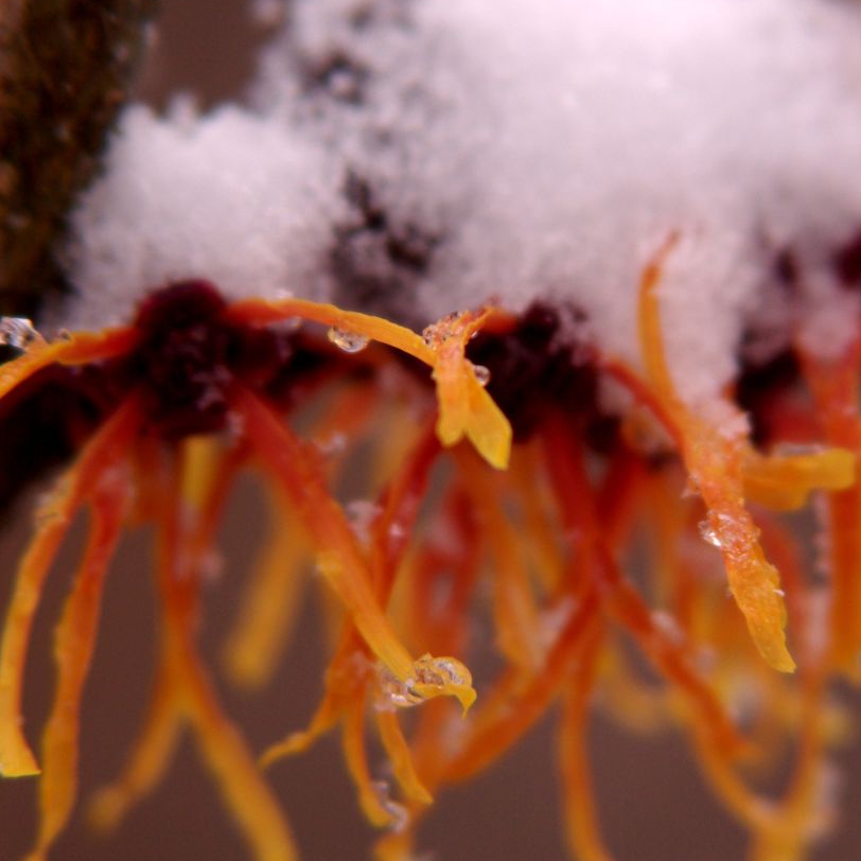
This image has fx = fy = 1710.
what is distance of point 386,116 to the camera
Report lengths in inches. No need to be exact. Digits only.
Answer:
3
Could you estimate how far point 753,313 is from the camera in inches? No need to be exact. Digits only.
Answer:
3
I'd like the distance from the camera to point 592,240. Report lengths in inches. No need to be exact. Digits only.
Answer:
3
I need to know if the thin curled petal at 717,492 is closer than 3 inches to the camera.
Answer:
yes
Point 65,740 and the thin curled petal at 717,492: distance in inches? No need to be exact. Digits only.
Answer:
1
